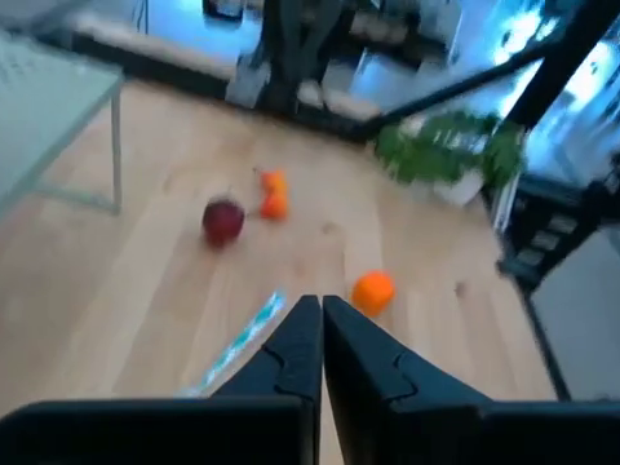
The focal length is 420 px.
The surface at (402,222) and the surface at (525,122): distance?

Roughly 26.3 cm in a straight line.

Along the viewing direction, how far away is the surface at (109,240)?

Its depth is about 40.5 cm.

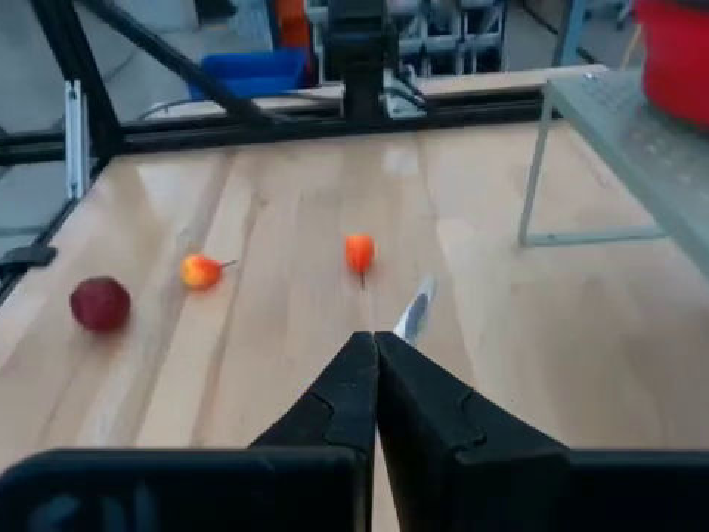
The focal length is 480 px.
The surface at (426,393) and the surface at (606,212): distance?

Roughly 48.5 cm in a straight line.

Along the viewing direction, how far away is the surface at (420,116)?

Its depth is about 64.9 cm.

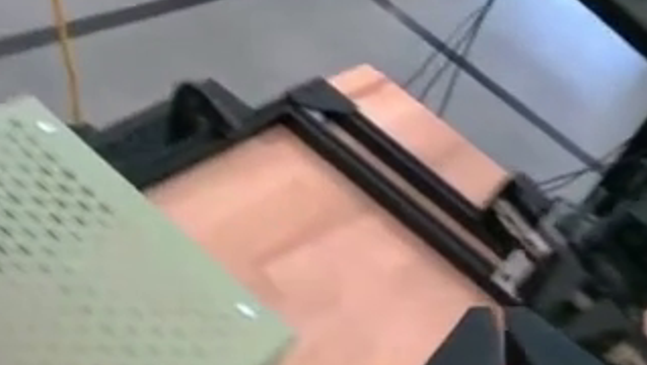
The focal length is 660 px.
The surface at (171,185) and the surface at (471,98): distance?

Roughly 200.4 cm in a straight line.

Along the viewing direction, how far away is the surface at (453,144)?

Its depth is about 78.8 cm.

